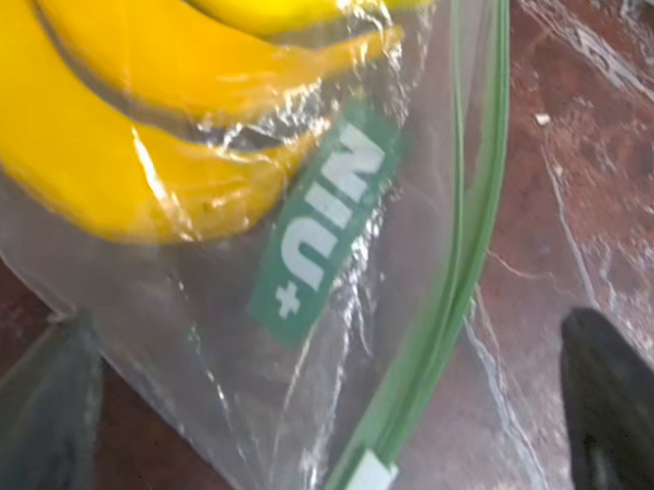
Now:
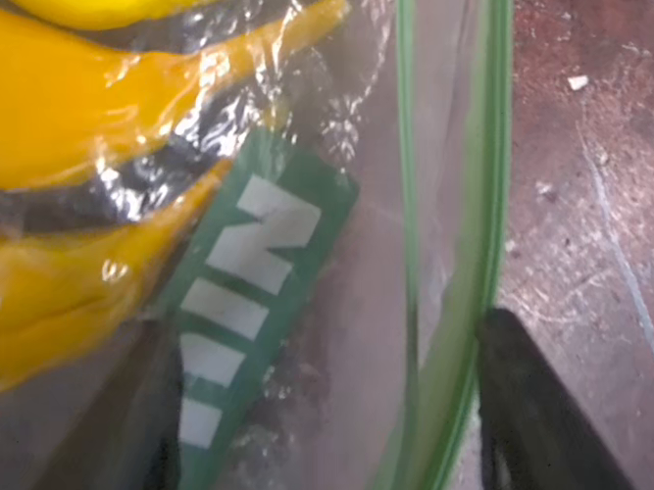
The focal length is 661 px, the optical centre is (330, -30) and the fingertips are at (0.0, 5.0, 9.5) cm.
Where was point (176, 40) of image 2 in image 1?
[308, 41]
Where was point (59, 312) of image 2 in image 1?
[249, 188]
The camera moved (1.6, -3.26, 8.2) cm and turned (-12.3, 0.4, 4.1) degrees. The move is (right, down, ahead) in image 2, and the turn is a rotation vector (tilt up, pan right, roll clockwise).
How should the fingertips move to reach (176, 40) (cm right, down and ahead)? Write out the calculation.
In image 1: (308, 41)
Lens distortion: small
With the camera's turn undone = (308, 41) rotated by (12.3, -0.4, -4.1) degrees = (303, -100)
Parallax in y = -100 - 40 = -140 px
Pixels from centre = -100 - (-30) = -70 px
Depth = (focal length * move down - pixels from centre * move ahead) / parallax = (661 * (-3.26) - (-70) * 8.2) / (-140) = (-2154.86 - (-574)) / (-140) = -1580.86 / (-140) = 11.3 cm
Right of the camera = (x - centre x) * depth / focal length = (176 - 330) * 11.3 / 661 = -2.6 cm
Down from the camera = (y - centre y) * depth / focal length = (40 - (-30)) * 11.3 / 661 = 1.2 cm
Offset = (right, down, depth) - fingertips = (-2.6, 1.2, 11.3) - (0.0, 5.0, 9.5) = (-2.6, -3.8, 1.8) cm
Between the fingers? no
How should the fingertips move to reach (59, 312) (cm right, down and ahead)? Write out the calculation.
In image 1: (249, 188)
Lens distortion: small
With the camera's turn undone = (249, 188) rotated by (12.3, -0.4, -4.1) degrees = (258, 44)
Parallax in y = 44 - 312 = -268 px
Pixels from centre = 44 - (-30) = 74 px
Depth = (focal length * move down - pixels from centre * move ahead) / parallax = (661 * (-3.26) - 74 * 8.2) / (-268) = (-2154.86 - 606.8) / (-268) = -2761.66 / (-268) = 10.3 cm
Right of the camera: about -4.2 cm
Down from the camera: about 5.0 cm
Offset = (right, down, depth) - fingertips = (-4.2, 5.0, 10.3) - (0.0, 5.0, 9.5) = (-4.2, 0.0, 0.8) cm
Between the fingers? maybe
